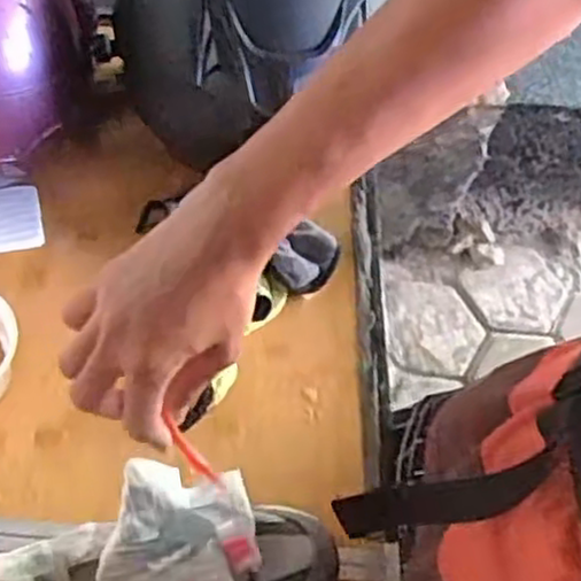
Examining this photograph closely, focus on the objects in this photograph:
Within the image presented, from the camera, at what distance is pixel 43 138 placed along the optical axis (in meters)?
0.677

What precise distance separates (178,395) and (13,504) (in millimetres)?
215

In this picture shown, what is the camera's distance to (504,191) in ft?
5.404

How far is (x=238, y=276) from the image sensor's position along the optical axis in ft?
1.435

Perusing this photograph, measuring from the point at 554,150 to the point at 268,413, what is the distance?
1125 millimetres

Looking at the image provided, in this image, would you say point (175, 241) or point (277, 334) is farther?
point (277, 334)

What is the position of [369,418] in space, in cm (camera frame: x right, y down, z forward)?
(6.2, 10.3, 67.5)

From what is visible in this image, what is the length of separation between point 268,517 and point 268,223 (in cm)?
23.2

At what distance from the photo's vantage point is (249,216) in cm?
43.1

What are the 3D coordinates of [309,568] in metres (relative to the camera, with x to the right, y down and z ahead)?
(0.011, 0.187, 0.559)

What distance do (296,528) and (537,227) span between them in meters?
1.253

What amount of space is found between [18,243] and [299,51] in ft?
1.055

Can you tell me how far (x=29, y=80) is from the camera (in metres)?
0.641

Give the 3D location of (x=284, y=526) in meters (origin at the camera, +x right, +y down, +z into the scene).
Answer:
(-0.006, 0.159, 0.561)

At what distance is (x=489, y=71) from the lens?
438 mm

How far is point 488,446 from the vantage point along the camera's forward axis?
1.496 feet

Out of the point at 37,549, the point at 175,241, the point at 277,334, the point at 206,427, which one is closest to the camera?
the point at 175,241

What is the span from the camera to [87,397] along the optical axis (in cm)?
46.4

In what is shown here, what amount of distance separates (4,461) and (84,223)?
24.5 centimetres

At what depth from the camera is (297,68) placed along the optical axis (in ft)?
2.049

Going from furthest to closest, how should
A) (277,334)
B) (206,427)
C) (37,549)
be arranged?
(277,334) → (206,427) → (37,549)

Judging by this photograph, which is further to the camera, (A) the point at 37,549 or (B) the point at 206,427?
(B) the point at 206,427
